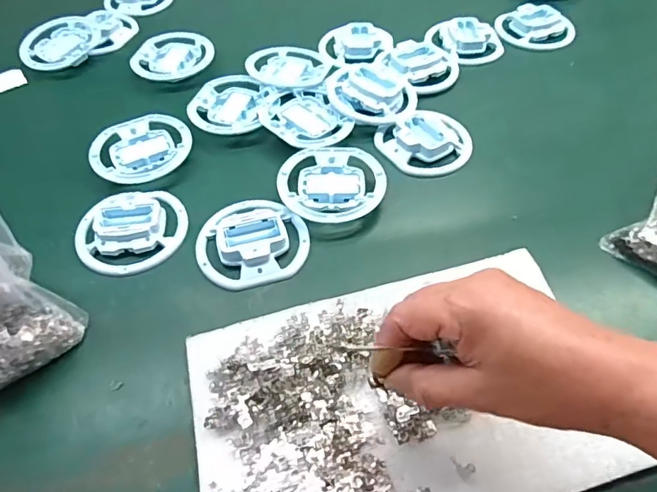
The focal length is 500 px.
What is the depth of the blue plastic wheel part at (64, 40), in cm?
68.6
